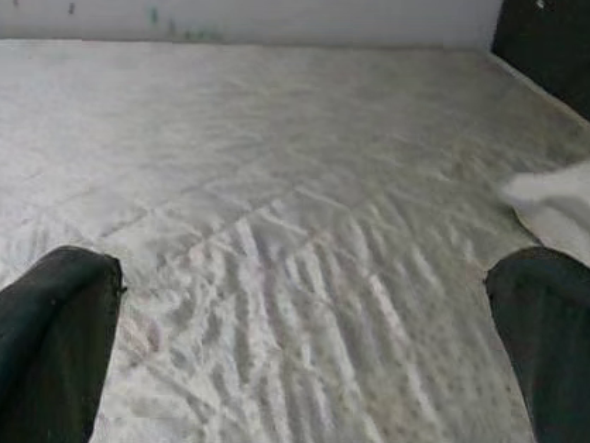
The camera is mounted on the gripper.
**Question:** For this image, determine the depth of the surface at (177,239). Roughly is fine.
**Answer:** 28 inches

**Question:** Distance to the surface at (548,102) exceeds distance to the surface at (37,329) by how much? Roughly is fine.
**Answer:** 46 inches

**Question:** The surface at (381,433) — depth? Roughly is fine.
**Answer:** 20 inches

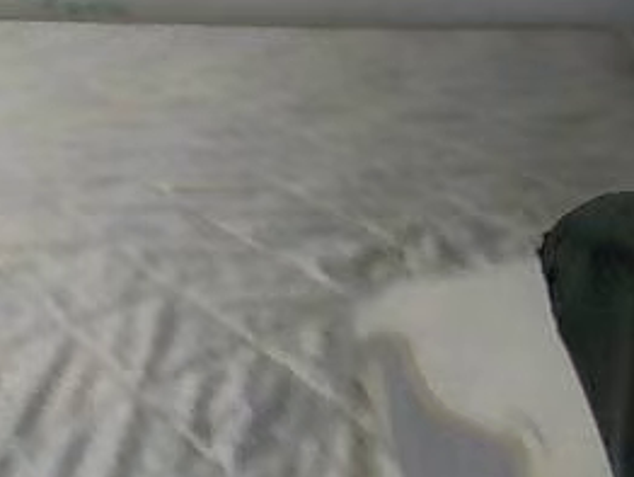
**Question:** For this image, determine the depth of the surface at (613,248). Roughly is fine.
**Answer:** 4 inches

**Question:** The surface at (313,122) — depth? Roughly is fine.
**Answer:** 41 inches

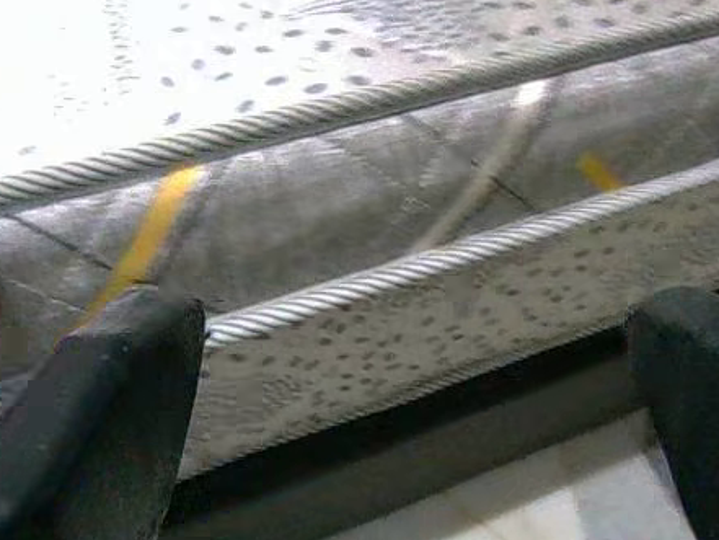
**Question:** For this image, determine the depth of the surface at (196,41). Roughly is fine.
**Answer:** 10 inches

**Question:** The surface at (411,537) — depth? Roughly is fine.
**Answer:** 22 inches

